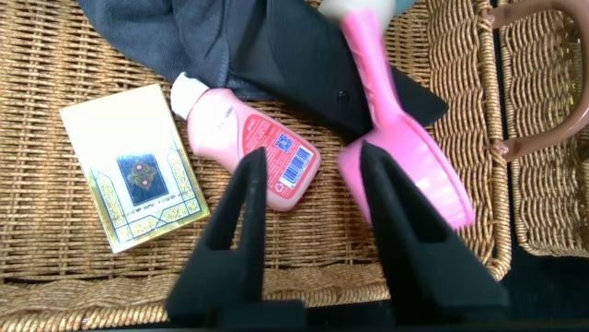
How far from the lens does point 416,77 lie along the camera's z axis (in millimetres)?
285

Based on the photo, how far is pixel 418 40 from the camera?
0.29 meters

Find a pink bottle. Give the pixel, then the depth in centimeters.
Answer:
(245,138), 19.9 centimeters

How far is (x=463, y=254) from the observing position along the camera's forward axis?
73 millimetres

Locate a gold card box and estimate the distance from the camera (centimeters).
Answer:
(133, 166), 19.0 centimeters

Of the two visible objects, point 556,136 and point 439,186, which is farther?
point 556,136

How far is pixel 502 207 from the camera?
0.22m

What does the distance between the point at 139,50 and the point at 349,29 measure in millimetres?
149

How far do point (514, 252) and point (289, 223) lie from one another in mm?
243

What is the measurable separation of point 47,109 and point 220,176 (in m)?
0.12

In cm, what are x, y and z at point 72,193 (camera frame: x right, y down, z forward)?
(-14.6, 1.9, 19.8)

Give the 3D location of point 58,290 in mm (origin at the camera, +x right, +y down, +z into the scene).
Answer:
(-137, 74, 175)

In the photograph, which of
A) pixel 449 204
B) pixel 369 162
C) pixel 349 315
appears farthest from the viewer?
pixel 349 315

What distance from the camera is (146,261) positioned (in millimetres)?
206

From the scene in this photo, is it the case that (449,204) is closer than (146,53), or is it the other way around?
(449,204)

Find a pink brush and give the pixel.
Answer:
(404,166)

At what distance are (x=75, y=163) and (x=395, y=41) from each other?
28.6cm

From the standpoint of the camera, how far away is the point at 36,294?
16.6cm

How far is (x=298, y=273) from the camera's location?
0.712 ft

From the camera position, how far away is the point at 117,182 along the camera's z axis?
0.19 meters
